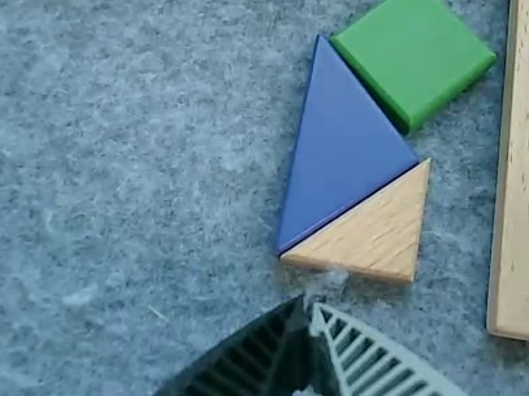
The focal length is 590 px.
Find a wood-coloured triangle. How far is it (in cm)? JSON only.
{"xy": [377, 234], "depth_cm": 14.6}
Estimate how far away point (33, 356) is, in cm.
13.5
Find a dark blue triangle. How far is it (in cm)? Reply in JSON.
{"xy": [342, 147], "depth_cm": 15.2}
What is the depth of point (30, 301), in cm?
13.8
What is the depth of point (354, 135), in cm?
15.3
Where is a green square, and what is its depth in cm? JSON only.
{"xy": [412, 52], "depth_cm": 16.0}
